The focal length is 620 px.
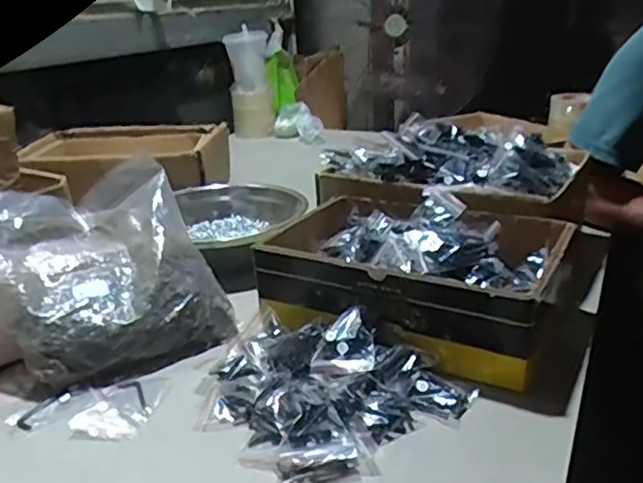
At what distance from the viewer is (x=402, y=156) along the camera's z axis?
786mm

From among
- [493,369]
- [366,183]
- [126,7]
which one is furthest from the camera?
[126,7]

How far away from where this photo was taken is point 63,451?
529 millimetres

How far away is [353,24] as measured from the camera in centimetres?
216.7

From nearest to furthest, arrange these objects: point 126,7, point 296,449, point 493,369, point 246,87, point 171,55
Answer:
1. point 296,449
2. point 493,369
3. point 126,7
4. point 246,87
5. point 171,55

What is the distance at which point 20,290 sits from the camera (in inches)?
24.41

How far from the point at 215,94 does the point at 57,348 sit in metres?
1.41

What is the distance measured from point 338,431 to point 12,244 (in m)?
0.40

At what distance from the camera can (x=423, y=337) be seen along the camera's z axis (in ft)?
1.99

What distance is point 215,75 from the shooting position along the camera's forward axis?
1.85m

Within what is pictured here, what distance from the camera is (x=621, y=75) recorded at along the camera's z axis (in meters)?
0.83

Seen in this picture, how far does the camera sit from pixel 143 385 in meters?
0.61

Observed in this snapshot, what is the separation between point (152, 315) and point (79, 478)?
0.19 m

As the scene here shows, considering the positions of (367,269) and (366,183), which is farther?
(366,183)

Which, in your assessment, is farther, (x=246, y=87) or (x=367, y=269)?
(x=246, y=87)

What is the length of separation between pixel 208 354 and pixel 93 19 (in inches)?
38.08

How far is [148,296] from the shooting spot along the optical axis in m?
0.66

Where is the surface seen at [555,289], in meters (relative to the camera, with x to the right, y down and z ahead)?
(0.257, 0.052, 0.684)

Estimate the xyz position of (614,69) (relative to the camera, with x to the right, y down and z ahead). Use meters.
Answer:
(0.398, -0.232, 0.845)

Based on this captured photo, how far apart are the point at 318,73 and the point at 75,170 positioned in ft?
2.85

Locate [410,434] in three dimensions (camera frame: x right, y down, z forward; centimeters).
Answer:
(7.5, 16.3, 52.8)

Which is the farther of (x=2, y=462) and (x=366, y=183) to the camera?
(x=366, y=183)

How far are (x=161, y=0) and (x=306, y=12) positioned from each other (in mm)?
1044
